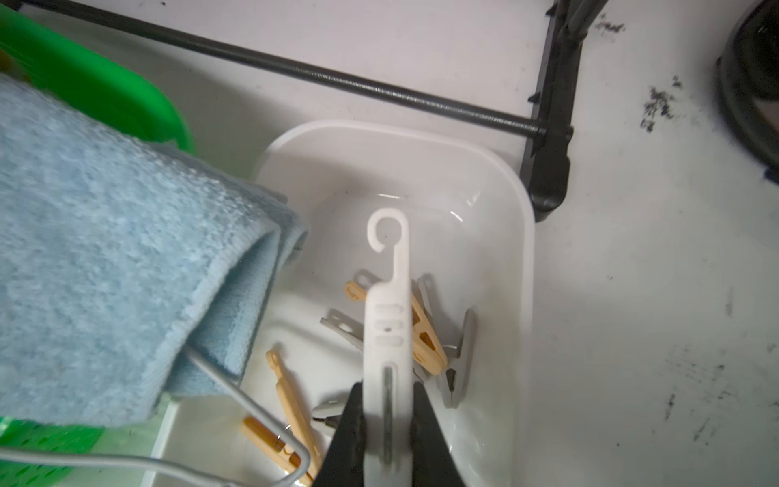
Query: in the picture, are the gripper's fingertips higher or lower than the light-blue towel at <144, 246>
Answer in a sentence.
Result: The gripper's fingertips are lower in the picture.
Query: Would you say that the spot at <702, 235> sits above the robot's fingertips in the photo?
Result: Yes.
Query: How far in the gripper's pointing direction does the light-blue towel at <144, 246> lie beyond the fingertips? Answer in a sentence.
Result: The remaining forward travel before the fingers are even with the light-blue towel is 1.8 centimetres.
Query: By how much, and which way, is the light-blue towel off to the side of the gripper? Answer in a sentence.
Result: The sideways correction needed to align the end effector with the light-blue towel is 8.2 centimetres left.
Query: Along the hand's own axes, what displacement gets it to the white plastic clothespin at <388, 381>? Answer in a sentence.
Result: Your fingertips get to the white plastic clothespin at <388, 381> if you move the hand 0.0 centimetres left, 1.8 centimetres up and 0.8 centimetres back.
